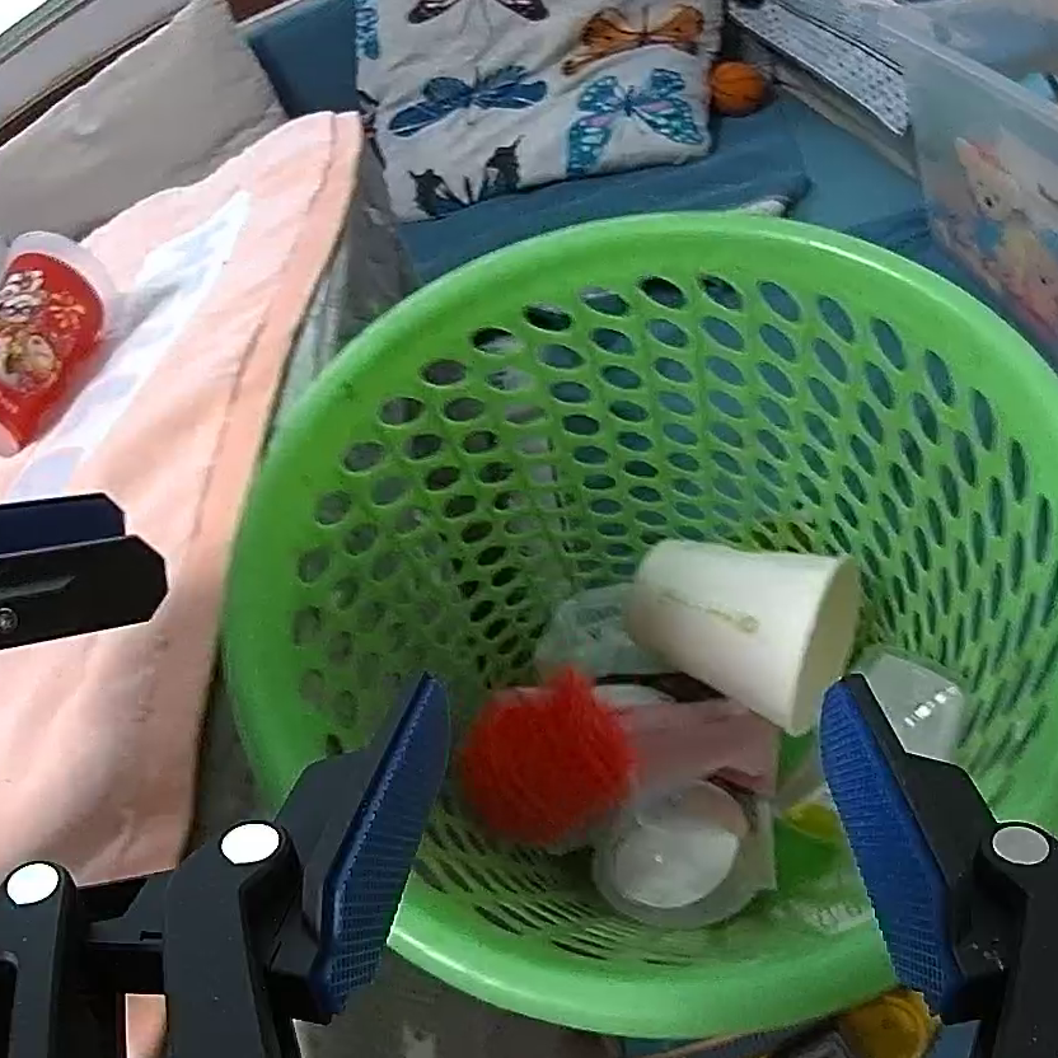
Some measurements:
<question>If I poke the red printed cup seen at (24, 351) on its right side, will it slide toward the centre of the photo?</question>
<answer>no</answer>
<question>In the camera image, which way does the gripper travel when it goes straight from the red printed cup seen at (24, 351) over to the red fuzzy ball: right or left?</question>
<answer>right</answer>
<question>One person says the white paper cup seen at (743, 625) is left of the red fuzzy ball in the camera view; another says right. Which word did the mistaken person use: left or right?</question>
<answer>left</answer>
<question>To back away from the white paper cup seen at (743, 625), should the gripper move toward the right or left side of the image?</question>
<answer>left</answer>
